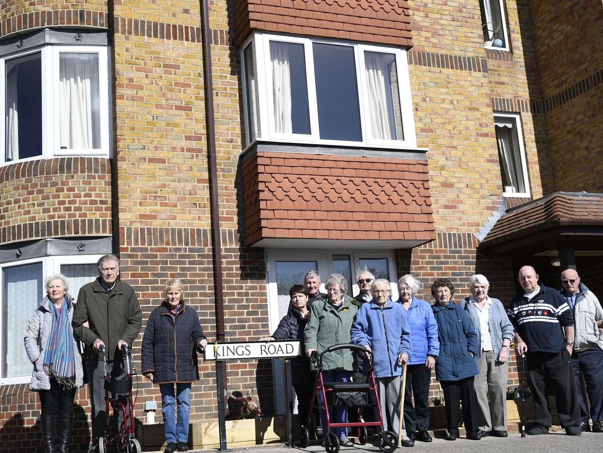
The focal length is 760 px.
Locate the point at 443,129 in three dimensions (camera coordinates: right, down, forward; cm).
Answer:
(247, -169, 1324)

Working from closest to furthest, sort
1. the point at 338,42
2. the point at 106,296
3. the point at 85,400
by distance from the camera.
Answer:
the point at 106,296, the point at 85,400, the point at 338,42

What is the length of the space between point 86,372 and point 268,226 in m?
3.58

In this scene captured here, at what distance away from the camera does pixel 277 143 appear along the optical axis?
11161mm

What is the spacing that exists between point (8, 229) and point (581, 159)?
1020 centimetres

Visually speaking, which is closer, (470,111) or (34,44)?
(34,44)

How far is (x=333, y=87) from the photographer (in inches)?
471

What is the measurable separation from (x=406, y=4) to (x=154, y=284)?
6337 mm

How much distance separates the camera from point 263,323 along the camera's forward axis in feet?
36.6

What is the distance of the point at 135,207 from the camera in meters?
10.8

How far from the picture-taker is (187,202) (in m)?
11.2

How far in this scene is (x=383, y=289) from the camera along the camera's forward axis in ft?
27.7

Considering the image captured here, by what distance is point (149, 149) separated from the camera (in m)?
11.1

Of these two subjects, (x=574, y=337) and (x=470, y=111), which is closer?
(x=574, y=337)

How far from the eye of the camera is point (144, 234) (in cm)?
1079

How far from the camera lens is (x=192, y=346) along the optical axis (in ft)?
27.5

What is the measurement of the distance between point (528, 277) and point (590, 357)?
140cm

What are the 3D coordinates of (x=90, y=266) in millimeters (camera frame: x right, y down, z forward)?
(-3030, 571, 10822)

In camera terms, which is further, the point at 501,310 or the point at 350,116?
the point at 350,116

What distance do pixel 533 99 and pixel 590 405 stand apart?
7.57m

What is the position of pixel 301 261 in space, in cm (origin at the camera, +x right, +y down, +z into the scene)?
(0, 54, 1180)

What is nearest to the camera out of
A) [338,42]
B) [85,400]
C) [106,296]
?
[106,296]

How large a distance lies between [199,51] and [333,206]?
3232 millimetres
